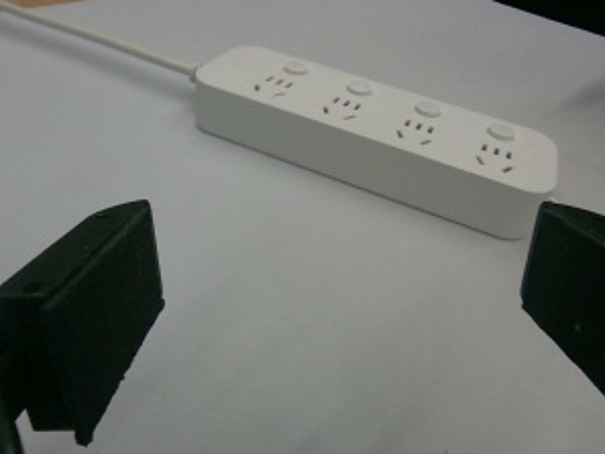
real length of the white power strip at pixel (449,159): 7.6in
the round button at pixel (428,108) distance from lens: 9.8in
measured depth of the white power strip at pixel (449,159): 8.5in
